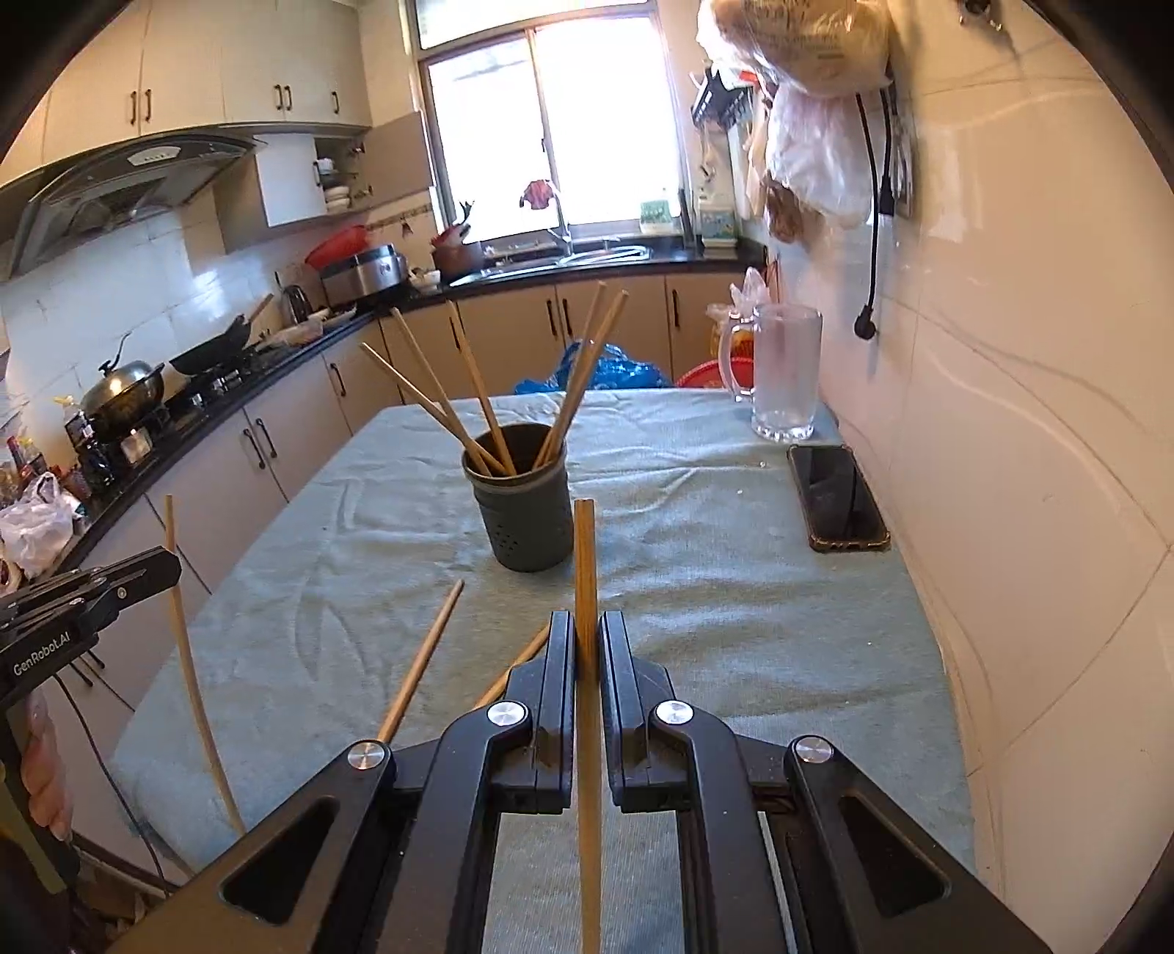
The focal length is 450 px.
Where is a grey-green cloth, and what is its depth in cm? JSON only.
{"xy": [789, 641], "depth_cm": 28.4}
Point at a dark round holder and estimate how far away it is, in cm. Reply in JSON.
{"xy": [527, 508], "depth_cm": 33.3}
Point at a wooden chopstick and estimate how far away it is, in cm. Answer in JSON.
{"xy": [397, 710], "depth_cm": 27.5}
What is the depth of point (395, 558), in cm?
41.0
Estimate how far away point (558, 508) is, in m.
0.35
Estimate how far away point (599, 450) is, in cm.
51.9
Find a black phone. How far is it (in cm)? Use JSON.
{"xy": [841, 514], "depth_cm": 36.5}
